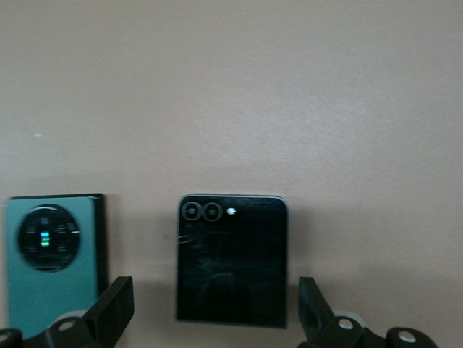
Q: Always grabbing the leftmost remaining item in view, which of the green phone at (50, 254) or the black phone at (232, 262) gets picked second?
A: the black phone
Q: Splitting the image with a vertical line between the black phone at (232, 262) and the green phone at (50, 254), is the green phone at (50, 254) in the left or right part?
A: left
